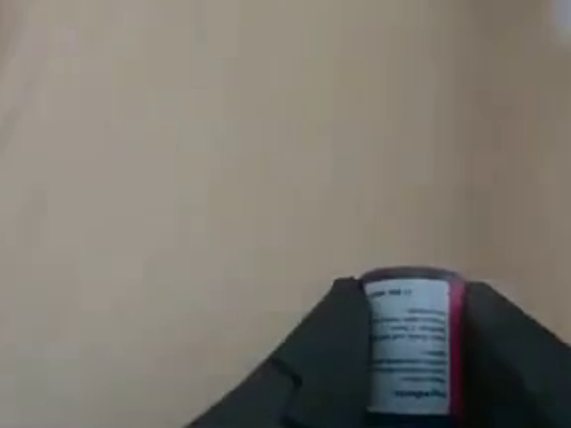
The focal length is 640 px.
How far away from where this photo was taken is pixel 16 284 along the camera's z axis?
0.399 ft

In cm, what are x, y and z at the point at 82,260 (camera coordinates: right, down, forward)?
(-3.8, 0.9, 12.6)

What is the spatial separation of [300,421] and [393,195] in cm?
9.5

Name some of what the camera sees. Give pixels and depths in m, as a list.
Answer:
- small bottle [411,367]: 0.088 m

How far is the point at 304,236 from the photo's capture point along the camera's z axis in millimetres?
140

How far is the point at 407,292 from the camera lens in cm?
9.2

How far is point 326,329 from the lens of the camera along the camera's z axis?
84 millimetres

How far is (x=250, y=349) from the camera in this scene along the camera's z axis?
127mm

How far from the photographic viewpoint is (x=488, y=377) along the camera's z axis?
7.8 centimetres

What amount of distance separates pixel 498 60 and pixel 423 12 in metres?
0.026

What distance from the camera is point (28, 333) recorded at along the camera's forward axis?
0.389 ft

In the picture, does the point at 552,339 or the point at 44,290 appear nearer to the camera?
the point at 552,339

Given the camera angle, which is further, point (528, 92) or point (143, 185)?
point (528, 92)

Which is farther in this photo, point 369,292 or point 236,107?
point 236,107

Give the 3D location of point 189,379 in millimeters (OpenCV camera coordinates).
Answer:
(-17, 30, 122)

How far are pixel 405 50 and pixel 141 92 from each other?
0.235ft

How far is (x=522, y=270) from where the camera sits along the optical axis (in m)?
0.152
